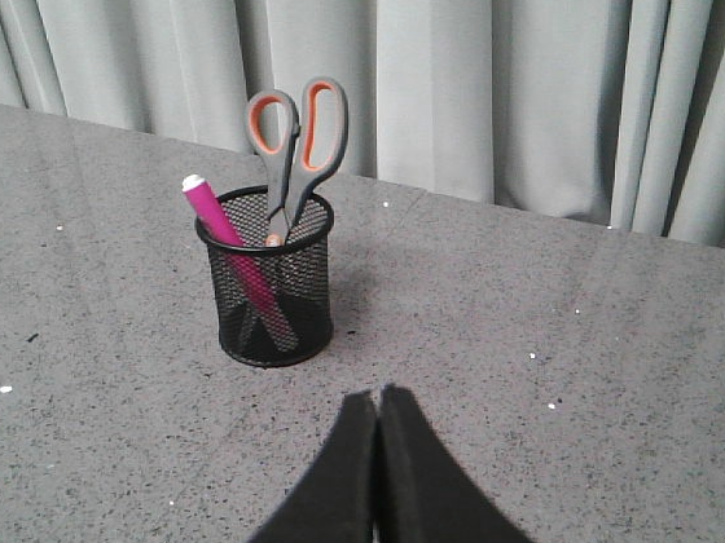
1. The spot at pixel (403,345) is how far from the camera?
Approximately 0.456 m
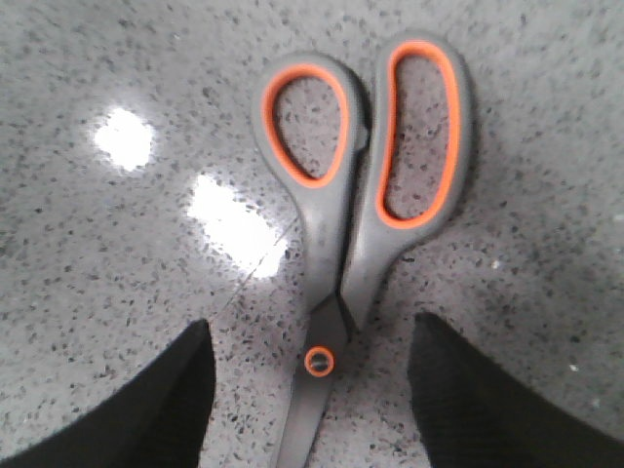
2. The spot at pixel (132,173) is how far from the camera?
Approximately 0.184 m
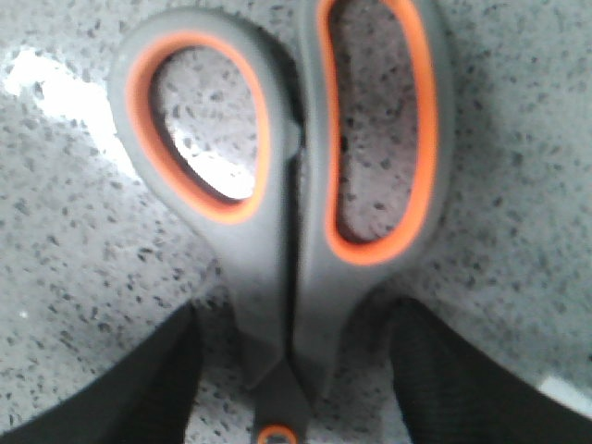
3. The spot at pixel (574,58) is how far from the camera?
Approximately 0.108 m
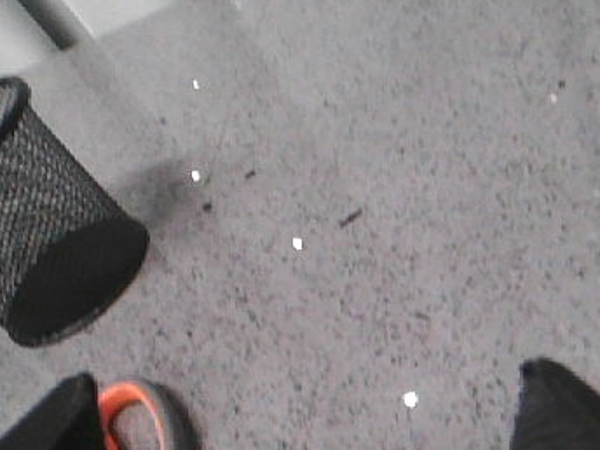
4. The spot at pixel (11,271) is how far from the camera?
Approximately 0.381 m
